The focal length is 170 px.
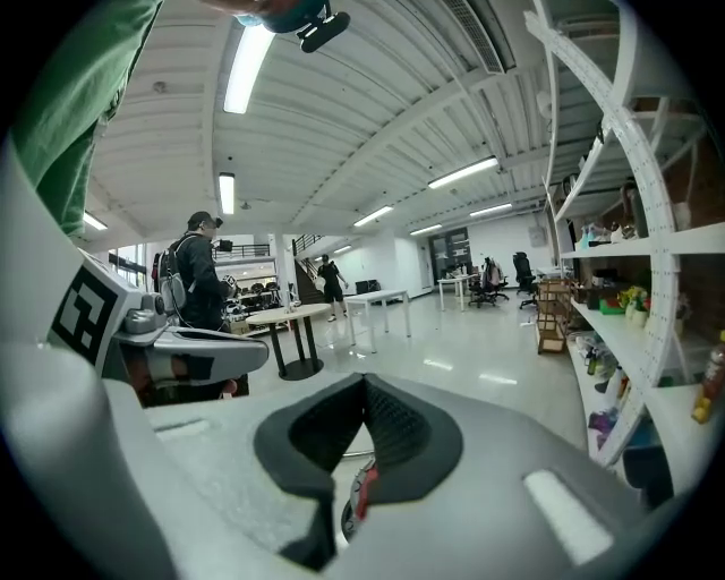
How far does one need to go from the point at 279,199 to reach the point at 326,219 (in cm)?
154.1

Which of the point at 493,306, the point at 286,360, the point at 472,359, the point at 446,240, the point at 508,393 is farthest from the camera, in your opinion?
the point at 446,240

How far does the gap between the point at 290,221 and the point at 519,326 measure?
17.824 feet

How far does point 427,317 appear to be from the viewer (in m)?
3.541

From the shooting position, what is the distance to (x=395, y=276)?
207.42 inches

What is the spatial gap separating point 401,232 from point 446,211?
1.597 metres

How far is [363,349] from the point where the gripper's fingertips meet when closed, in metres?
2.403

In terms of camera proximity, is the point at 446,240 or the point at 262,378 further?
the point at 446,240

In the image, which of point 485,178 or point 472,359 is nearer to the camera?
point 472,359

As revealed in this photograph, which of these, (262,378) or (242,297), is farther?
(242,297)

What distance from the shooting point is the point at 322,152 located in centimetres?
201.3

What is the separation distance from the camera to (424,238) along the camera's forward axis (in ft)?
17.814

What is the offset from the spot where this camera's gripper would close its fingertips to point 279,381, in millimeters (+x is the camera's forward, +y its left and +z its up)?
(1583, 962, -979)

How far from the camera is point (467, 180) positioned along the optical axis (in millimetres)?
3021

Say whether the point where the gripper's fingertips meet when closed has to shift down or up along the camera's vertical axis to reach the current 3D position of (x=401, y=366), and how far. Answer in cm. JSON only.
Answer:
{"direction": "down", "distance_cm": 78.7}

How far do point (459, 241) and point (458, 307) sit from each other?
2.385m

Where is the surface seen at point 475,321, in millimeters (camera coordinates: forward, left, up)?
(2783, -2012, -565)

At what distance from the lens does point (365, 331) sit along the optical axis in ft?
10.586

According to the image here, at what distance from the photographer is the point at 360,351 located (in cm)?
231.4

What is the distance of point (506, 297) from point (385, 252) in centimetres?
373.7

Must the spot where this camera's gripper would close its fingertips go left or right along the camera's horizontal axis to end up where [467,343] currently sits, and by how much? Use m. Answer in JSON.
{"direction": "right", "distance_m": 1.352}

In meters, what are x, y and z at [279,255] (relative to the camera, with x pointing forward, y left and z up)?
(4.147, 2.229, 0.907)

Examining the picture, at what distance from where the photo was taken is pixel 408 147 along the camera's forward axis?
2.093 meters

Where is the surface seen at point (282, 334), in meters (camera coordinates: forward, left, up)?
(3.594, 1.858, -1.010)

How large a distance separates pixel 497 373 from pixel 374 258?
463.8cm

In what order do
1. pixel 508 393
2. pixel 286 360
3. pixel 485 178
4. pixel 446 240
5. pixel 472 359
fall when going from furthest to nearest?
pixel 446 240
pixel 485 178
pixel 286 360
pixel 472 359
pixel 508 393

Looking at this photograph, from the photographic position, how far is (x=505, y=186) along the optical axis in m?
3.094
